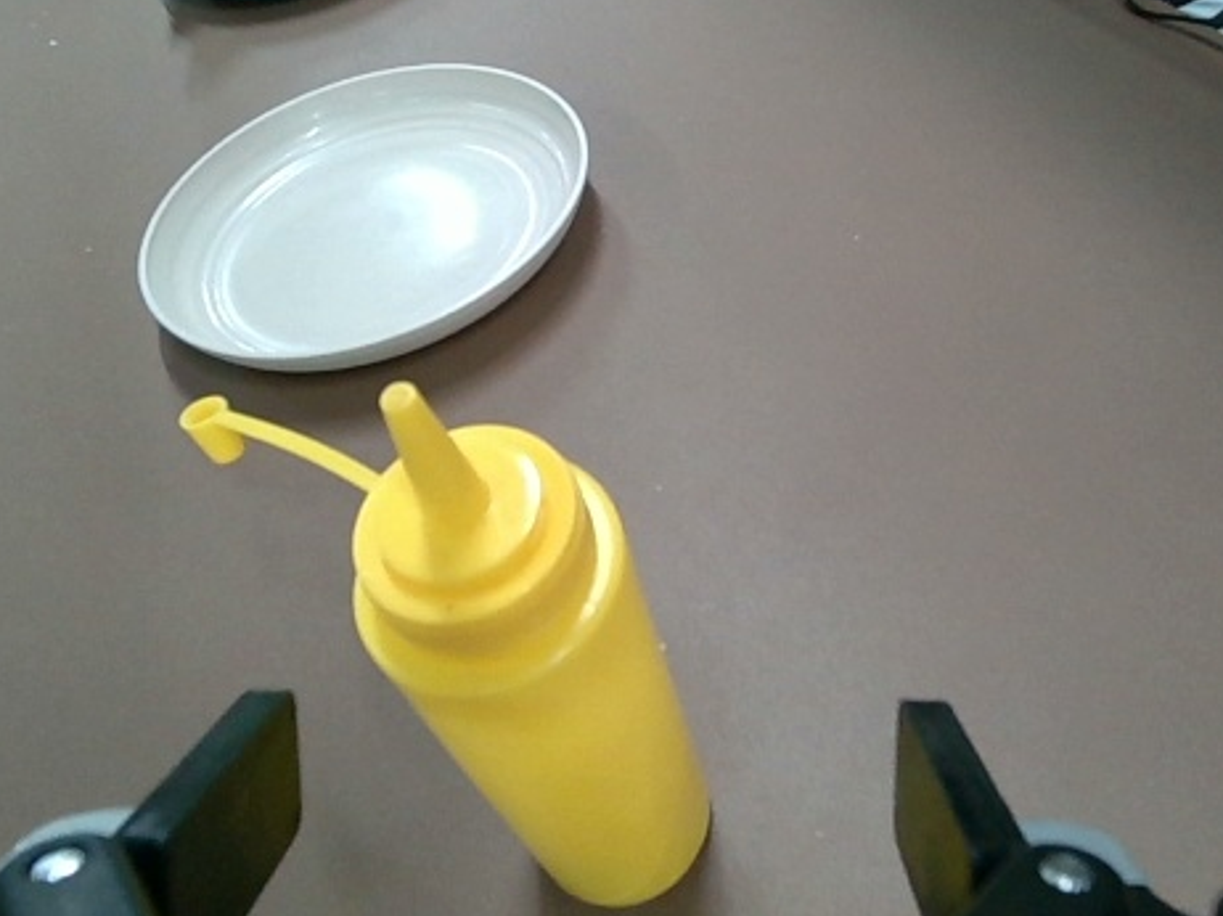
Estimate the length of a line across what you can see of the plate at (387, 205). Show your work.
Real span ~ 19.6 cm
Edges: (144, 293), (586, 146)
Span in the image = sqrt((586 - 144)**2 + (293 - 146)**2) = 466 px
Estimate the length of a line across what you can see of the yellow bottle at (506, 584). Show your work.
Real span ~ 4.6 cm
Edges: (392, 678), (609, 500)
Span in the image = sqrt((609 - 392)**2 + (678 - 500)**2) = 281 px
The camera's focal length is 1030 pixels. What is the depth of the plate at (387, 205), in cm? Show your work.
Depth = focal length * real span / span in the image = 1030 * 19.6 / 466 = 43.3 cm
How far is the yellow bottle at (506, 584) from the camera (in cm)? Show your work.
Depth = focal length * real span / span in the image = 1030 * 4.6 / 281 = 16.9 cm
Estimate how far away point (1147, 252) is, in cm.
39.3
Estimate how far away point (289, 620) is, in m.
0.334
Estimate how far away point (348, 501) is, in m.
0.365
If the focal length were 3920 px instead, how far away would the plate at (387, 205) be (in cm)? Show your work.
Depth = focal length * real span / span in the image = 3920 * 19.6 / 466 = 164.9 cm
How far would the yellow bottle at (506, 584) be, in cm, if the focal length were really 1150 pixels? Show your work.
Depth = focal length * real span / span in the image = 1150 * 4.6 / 281 = 18.8 cm
